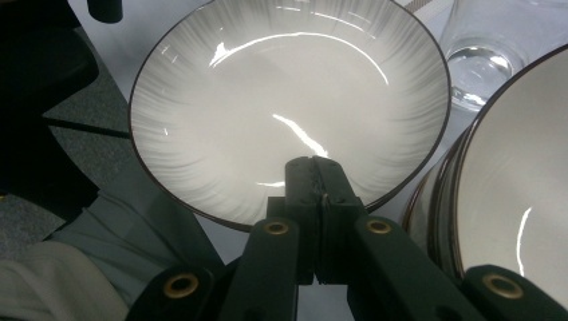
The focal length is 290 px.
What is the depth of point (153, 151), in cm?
16.8
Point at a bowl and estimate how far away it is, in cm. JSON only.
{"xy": [279, 80], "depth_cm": 21.2}
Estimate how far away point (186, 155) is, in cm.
17.9
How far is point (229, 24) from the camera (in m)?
0.21
